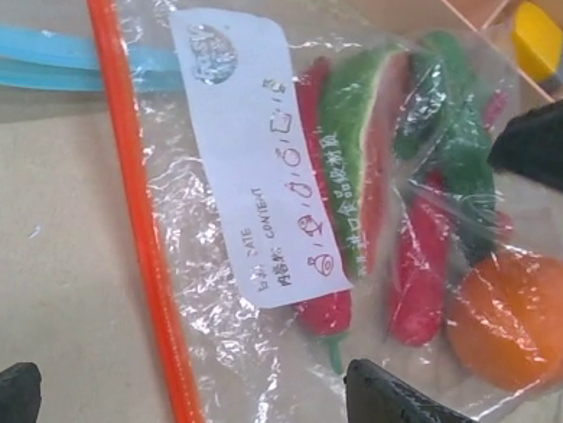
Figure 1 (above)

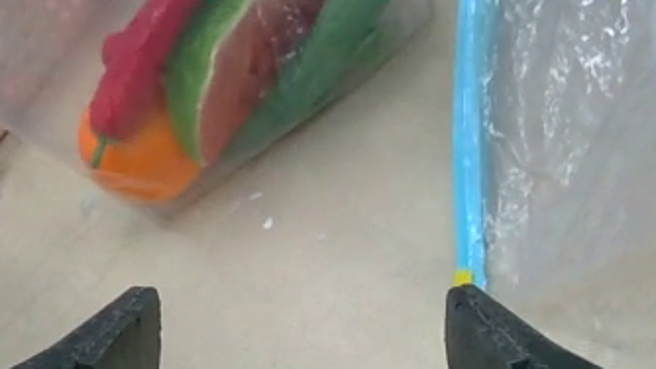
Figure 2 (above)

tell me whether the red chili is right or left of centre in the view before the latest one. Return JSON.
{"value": "right"}
